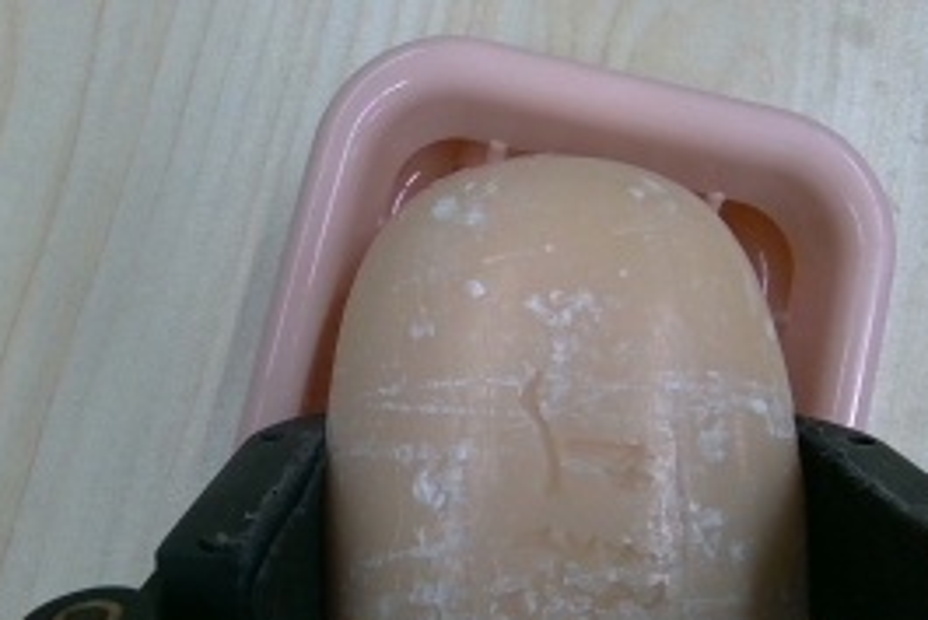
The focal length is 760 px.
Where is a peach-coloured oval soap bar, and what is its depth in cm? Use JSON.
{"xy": [569, 565], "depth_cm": 7.3}
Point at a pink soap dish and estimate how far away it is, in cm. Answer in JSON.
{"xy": [456, 103], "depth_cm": 11.4}
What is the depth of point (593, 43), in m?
0.14
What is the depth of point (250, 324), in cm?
13.8
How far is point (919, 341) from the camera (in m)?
0.14
